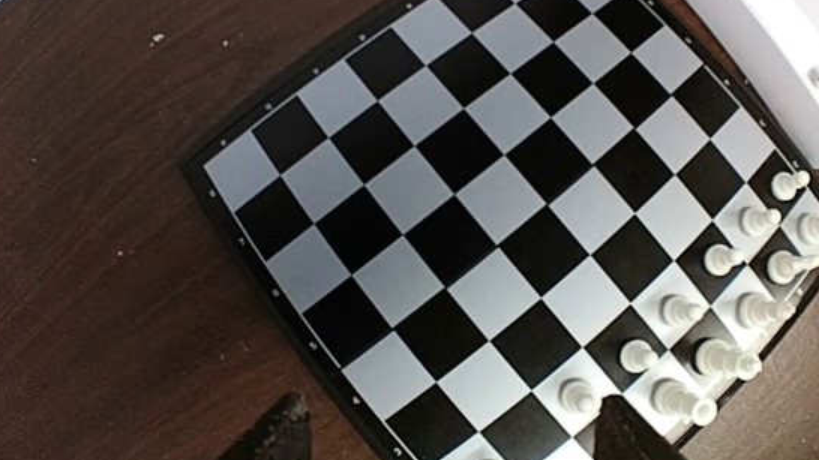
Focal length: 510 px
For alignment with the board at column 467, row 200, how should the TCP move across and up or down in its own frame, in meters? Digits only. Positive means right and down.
(+0.006, +0.031)
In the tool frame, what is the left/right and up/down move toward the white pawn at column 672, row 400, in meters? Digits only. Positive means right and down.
(+0.104, +0.101)
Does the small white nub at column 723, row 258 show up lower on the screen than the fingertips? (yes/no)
no
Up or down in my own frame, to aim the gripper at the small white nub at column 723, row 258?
down
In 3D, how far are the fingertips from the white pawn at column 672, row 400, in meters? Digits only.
0.165
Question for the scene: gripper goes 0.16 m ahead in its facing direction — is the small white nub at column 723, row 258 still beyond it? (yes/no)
no
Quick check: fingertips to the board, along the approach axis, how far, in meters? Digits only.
0.151
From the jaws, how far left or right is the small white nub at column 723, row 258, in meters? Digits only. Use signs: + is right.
+0.132
